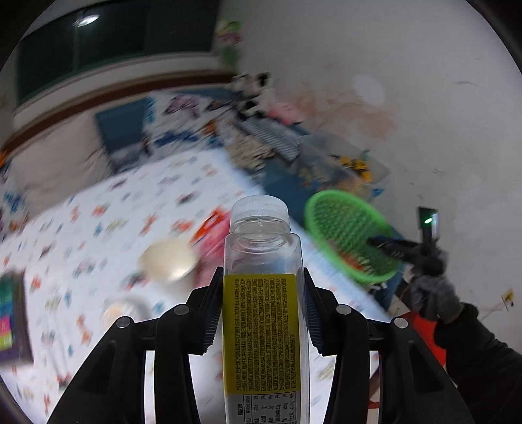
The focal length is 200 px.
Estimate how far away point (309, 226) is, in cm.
39.0
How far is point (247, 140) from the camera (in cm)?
111.4
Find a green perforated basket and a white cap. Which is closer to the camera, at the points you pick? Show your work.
Green perforated basket: pixel (338, 218), depth ≈ 55.8 cm
White cap: pixel (260, 205), depth ≈ 12.4 cm
Compare the depths: 12.4 < 55.8
Closer to the camera: white cap
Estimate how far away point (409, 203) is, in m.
0.82
